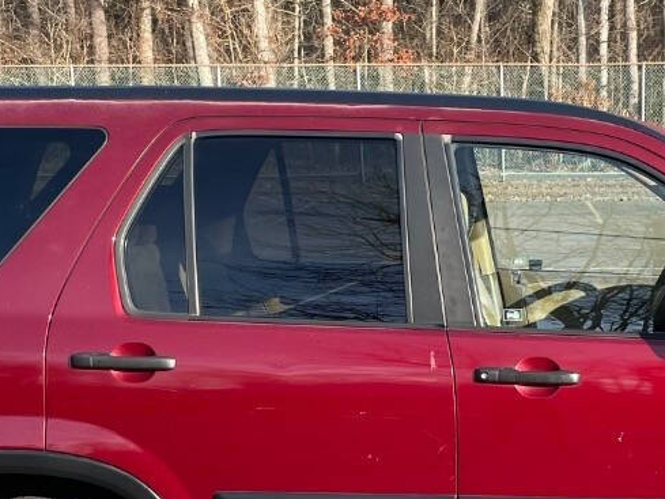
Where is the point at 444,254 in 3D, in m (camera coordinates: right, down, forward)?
(0.32, 0.02, 3.43)

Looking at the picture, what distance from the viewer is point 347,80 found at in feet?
86.3

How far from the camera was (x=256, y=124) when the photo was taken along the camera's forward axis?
360 centimetres

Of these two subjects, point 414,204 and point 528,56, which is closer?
point 414,204

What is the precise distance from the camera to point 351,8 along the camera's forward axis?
32709mm

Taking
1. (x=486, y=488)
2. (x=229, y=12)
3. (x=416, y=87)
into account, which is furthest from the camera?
(x=229, y=12)

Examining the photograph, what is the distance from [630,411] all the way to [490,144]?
0.88 metres

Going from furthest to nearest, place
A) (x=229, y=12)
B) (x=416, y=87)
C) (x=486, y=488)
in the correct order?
1. (x=229, y=12)
2. (x=416, y=87)
3. (x=486, y=488)

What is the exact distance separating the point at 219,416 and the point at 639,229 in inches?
54.7

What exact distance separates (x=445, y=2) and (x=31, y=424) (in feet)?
131

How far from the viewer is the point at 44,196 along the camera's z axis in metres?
3.65

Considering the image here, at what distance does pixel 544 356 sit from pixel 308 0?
3405 cm

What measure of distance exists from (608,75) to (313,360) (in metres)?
21.8

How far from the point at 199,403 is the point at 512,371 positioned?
0.86 meters

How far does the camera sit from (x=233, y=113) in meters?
3.62

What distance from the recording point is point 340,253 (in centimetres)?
352

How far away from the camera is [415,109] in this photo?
3581 millimetres

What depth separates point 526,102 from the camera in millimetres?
3699

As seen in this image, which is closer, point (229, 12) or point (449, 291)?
point (449, 291)

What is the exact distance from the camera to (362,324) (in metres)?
3.41

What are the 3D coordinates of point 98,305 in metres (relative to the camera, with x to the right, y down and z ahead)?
(-0.64, 0.16, 3.50)

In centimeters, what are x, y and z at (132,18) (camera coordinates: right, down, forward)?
(-566, -664, 3657)
